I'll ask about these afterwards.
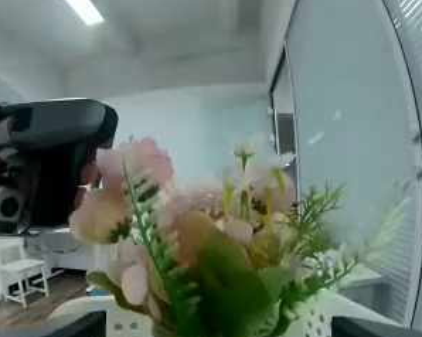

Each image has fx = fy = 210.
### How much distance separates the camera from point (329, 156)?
That's 1.01 m.

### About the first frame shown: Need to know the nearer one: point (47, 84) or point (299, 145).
Pretty sure it's point (299, 145).

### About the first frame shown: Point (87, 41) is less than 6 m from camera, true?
Yes.

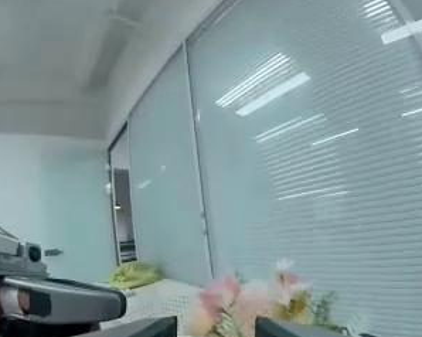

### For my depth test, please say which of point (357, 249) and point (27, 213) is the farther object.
Point (27, 213), it's more distant.

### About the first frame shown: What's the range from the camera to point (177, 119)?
2.74 m, roughly.

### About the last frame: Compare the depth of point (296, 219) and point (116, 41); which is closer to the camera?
Point (296, 219) is closer.

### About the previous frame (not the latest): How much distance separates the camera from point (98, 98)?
Roughly 2.98 m from the viewpoint.

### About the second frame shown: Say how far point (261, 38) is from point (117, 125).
Around 1.99 m, point to point.

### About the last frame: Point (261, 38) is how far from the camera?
Approximately 0.97 m.

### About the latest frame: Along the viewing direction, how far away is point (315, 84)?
0.75 m.

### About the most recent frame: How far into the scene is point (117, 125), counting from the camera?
Looks like 2.46 m.

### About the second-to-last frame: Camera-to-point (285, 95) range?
Close to 2.39 m.

